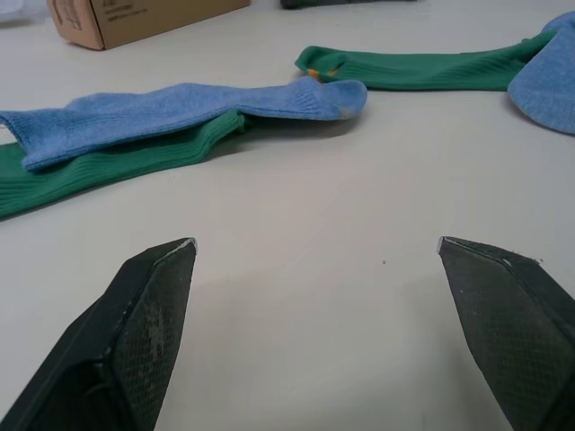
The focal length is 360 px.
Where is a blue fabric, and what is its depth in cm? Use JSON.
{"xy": [96, 121], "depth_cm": 21.5}
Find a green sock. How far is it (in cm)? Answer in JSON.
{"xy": [488, 69], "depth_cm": 25.2}
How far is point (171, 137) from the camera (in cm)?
20.6
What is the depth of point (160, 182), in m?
0.187
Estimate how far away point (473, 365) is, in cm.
9.3
